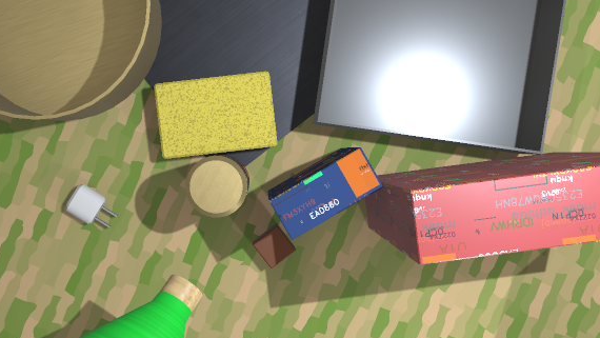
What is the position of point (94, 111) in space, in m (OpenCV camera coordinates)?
(-0.192, -0.054, 0.837)

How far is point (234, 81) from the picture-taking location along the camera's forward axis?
0.857 m

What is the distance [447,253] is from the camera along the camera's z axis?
609 millimetres

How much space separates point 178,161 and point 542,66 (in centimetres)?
36.5

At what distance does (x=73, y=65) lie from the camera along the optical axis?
884mm

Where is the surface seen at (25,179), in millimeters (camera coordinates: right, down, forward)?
(-273, 10, 889)

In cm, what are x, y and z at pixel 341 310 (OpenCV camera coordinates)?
(4.2, 14.2, 90.4)

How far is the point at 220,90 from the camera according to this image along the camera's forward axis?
85.7cm

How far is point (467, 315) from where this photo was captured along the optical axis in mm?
910

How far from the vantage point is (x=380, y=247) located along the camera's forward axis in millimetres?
905

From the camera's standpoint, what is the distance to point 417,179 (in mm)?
728

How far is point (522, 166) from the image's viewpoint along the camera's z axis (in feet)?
2.347

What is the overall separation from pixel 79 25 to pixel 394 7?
31.1cm

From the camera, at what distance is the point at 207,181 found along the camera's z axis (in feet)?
2.499
